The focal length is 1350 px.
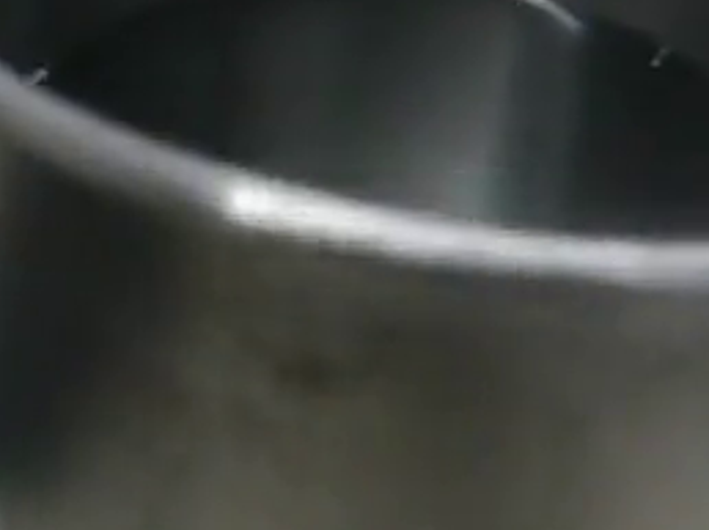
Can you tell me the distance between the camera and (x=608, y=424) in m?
0.066

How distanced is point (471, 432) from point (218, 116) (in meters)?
0.076

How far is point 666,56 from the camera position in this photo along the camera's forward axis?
13.4 cm

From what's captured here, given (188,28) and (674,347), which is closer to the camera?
(674,347)

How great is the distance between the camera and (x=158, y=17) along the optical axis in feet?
0.427

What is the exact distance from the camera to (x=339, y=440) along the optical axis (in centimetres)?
6.8

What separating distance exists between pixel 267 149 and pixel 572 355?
81 millimetres

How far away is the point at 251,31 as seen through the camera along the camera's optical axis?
0.444ft

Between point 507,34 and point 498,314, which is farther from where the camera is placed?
point 507,34

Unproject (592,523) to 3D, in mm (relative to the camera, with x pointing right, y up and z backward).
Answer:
(13, -14, -73)

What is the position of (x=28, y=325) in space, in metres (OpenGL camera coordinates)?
(-0.017, -0.003, -0.072)

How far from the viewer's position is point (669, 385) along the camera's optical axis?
6.4cm

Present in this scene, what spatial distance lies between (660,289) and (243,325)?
0.062ft

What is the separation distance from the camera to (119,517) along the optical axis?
0.265 feet

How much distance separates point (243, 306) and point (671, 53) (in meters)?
0.084

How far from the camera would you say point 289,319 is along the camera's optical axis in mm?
62

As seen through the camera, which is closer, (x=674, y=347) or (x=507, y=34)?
(x=674, y=347)

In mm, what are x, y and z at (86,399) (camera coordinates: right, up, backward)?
(-14, -7, -74)

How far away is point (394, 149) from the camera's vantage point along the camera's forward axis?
14.1 centimetres
